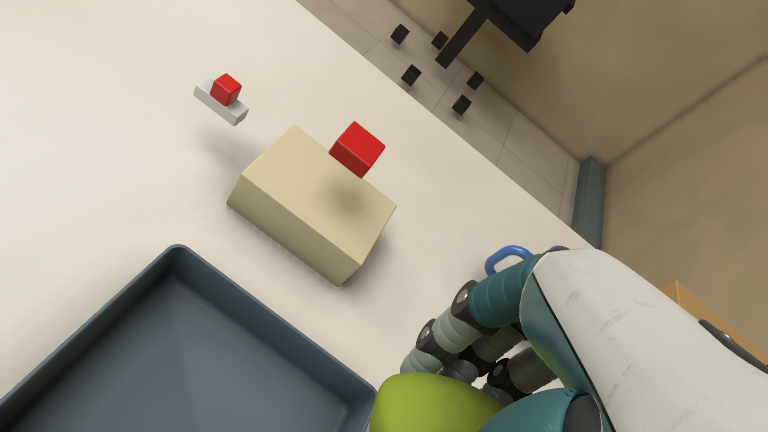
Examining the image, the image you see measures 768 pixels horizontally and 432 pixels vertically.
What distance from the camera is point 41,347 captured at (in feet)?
1.000

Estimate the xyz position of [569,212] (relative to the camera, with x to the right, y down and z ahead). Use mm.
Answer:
(927, -17, 2350)

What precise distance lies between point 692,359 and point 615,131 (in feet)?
9.016

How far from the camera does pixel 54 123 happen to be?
0.387m

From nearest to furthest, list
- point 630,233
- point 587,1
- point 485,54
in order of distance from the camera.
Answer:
point 630,233, point 587,1, point 485,54

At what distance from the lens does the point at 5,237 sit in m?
0.326

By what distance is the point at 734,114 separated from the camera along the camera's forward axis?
1.992m

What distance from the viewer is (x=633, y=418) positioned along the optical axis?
0.250 feet

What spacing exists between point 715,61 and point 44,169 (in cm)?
260.8

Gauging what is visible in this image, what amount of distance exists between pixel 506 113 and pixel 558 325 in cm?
258.9

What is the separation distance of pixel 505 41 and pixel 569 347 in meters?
2.586

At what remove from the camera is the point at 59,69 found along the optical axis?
16.31 inches

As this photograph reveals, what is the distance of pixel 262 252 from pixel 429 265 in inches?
7.46

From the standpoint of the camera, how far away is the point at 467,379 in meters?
0.195

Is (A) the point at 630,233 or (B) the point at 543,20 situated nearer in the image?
(B) the point at 543,20

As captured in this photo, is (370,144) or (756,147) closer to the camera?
(370,144)

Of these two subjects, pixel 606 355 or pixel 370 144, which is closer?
pixel 606 355

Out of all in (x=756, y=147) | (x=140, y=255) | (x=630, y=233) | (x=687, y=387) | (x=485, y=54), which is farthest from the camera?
(x=485, y=54)

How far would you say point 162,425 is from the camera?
314 millimetres

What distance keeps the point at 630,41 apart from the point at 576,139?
56.9 centimetres

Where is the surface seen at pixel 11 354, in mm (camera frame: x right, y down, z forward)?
(-234, 87, 295)

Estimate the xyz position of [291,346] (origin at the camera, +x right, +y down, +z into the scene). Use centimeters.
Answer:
(-7.1, 10.1, 36.2)

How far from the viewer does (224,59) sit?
0.525 meters
